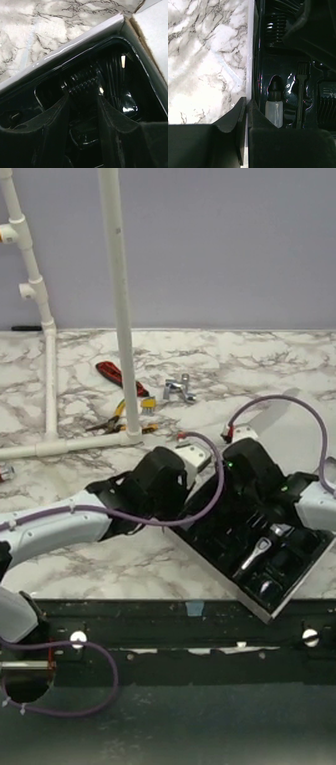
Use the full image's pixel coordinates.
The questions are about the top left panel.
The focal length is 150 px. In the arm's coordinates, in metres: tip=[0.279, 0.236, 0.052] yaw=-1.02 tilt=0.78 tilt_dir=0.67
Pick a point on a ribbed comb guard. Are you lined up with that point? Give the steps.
Ribbed comb guard: at (82, 82)
Where the gripper would land if lowered vertically: (83, 98)
Error right in the image ~ 0.000 m
Error up in the image ~ 0.017 m
Image right, in the arm's axes = (cos(yaw), sin(yaw)) = (cos(-1.02), sin(-1.02)) = (0.523, -0.852)
Image up, in the arm's axes = (-sin(yaw), cos(yaw)) = (0.852, 0.523)
Move = error right * image right + error up * image up = 0.000 * (0.523, -0.852) + 0.017 * (0.852, 0.523) = (0.014, 0.009) m
Target = tip + move = (0.279, 0.236) + (0.014, 0.009) = (0.293, 0.245) m
Distance to move = sqrt(0.014**2 + 0.009**2) = 0.017 m
Lined up (within 0.02 m)? 0.017 < 0.02, so yes
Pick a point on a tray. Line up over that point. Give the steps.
Tray: at (61, 63)
Where the gripper would land if lowered vertically: (83, 98)
Error right in the image ~ -0.021 m
Error up in the image ~ 0.036 m
Image right, in the arm's axes = (cos(yaw), sin(yaw)) = (cos(-1.02), sin(-1.02)) = (0.523, -0.852)
Image up, in the arm's axes = (-sin(yaw), cos(yaw)) = (0.852, 0.523)
Move = error right * image right + error up * image up = -0.021 * (0.523, -0.852) + 0.036 * (0.852, 0.523) = (0.020, 0.037) m
Target = tip + move = (0.279, 0.236) + (0.020, 0.037) = (0.299, 0.273) m
Distance to move = sqrt(0.020**2 + 0.037**2) = 0.042 m
Lined up already (within 0.02 m)? 0.042 >= 0.02, so no
